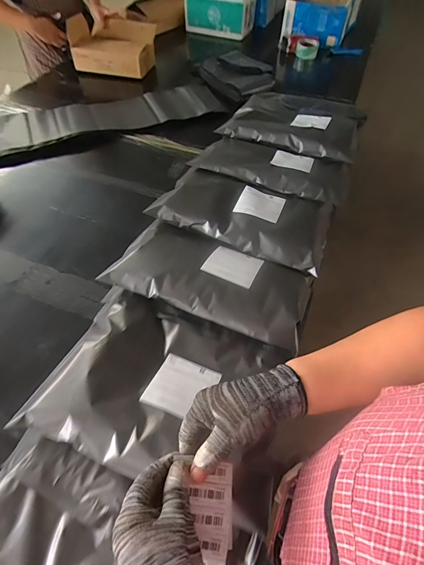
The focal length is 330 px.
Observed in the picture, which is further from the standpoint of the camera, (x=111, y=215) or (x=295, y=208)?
(x=111, y=215)

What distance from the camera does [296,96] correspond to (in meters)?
1.20

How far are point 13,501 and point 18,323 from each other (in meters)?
0.35

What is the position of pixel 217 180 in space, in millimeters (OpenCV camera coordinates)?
(14, -254, 816)

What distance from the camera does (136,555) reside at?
0.27 metres

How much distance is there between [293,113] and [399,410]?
1.04m

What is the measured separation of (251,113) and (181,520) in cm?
105.7

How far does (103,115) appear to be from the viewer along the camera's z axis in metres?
1.18

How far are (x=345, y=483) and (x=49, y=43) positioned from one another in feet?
6.73

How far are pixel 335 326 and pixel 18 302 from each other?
1.77 metres

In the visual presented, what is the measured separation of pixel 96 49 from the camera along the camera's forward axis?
4.593ft

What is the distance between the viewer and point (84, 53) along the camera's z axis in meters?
1.42

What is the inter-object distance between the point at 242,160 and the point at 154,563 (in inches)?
32.82

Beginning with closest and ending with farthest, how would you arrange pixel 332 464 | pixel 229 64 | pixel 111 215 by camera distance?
pixel 332 464 < pixel 111 215 < pixel 229 64

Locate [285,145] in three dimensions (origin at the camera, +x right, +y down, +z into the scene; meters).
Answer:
(0.211, -0.393, 0.944)

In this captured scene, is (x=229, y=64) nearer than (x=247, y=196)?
No

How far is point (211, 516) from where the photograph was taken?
0.34 metres

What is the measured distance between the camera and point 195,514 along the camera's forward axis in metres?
0.34

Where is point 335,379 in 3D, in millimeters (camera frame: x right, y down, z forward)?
(135, 105, 358)

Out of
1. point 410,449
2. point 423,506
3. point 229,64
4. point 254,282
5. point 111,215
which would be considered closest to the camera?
point 423,506

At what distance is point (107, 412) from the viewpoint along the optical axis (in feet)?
1.57

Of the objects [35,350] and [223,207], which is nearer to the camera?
[35,350]

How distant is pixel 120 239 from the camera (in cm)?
81.8
